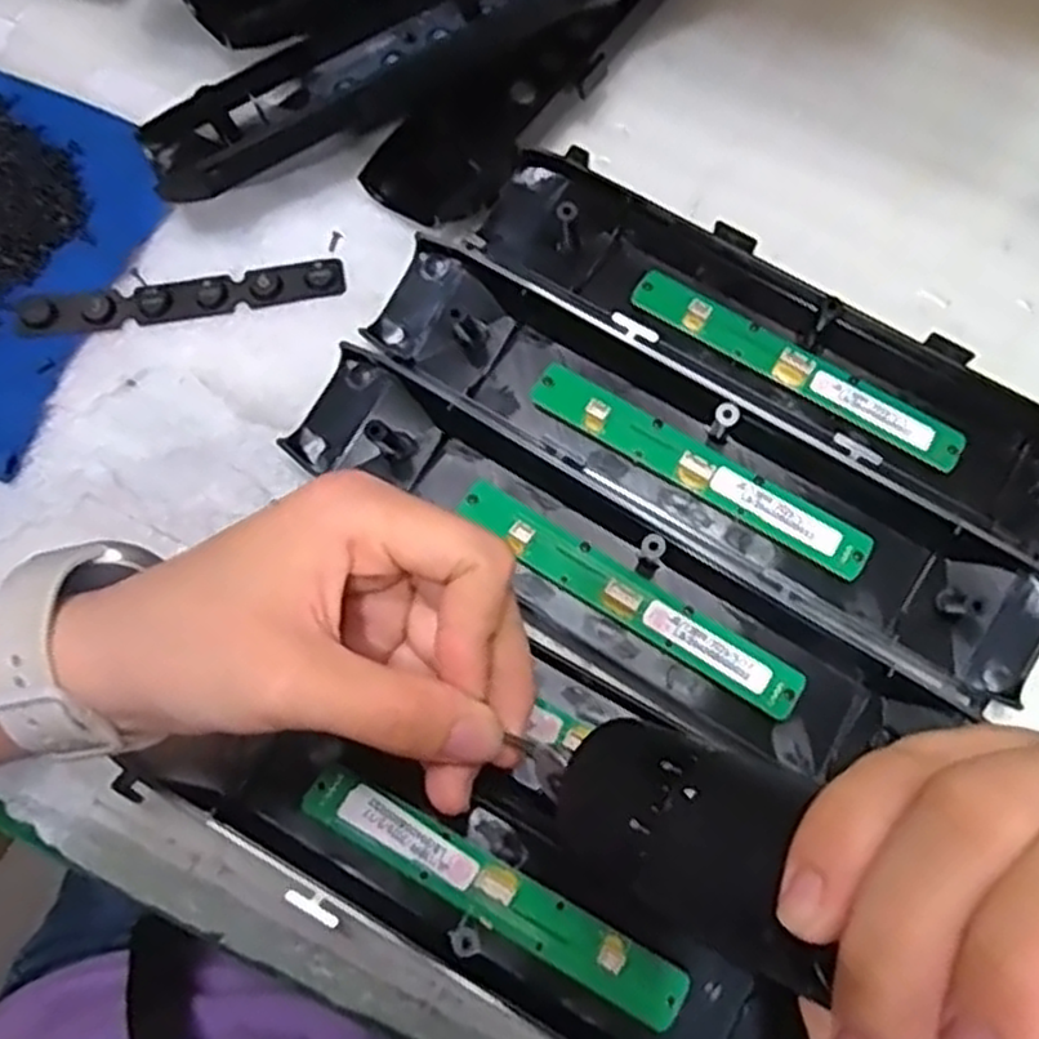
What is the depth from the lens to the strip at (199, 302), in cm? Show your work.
Edge pixels: (18, 319), (344, 279)
Actual size parallel to the image plane ≈ 13.2 cm
Apparent size = √((344 - 18)² + (319 - 279)²) = 328 px
Focal length ≈ 910 px
Depth = focal length · actual size / apparent size = 910 · 13.2 / 328 = 36.6 cm
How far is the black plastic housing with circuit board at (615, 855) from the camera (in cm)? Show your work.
Edge pixels: (354, 851), (802, 776)
Actual size parallel to the image plane ≈ 15.0 cm
Apparent size = √((802 - 354)² + (851 - 776)²) = 454 px
Depth = focal length · actual size / apparent size = 910 · 15.0 / 454 = 30.1 cm
